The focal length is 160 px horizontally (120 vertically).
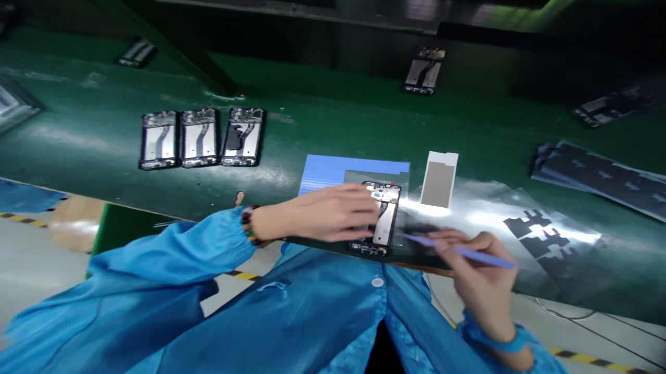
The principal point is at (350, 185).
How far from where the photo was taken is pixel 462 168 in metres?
0.310

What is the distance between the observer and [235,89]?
13.81 inches

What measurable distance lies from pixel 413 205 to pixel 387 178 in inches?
3.20

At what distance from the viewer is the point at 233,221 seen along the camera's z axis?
205 millimetres

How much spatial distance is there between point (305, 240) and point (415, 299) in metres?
0.210

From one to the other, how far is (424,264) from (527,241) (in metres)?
0.188

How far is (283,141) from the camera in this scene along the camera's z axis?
1.085 feet

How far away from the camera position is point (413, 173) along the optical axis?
0.312 meters

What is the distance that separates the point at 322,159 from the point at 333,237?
0.195 metres

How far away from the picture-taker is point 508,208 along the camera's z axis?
0.297m

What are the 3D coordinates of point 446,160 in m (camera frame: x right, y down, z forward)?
(0.187, -0.065, 0.315)

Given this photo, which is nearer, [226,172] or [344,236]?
[344,236]

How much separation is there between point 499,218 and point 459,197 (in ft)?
0.279

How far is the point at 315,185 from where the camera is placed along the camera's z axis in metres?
0.311

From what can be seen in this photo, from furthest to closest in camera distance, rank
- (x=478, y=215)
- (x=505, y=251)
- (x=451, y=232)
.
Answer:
(x=478, y=215), (x=451, y=232), (x=505, y=251)

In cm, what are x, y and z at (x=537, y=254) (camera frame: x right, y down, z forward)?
(32.6, 15.9, 28.1)

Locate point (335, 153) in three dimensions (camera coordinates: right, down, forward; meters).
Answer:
(-0.029, -0.086, 0.322)

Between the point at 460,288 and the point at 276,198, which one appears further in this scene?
the point at 276,198

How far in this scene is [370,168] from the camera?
0.315 meters

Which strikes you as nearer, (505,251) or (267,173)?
(505,251)

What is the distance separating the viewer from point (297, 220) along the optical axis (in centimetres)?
19.8

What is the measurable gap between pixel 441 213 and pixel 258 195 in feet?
1.141

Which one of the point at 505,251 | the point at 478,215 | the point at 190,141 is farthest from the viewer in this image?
the point at 190,141
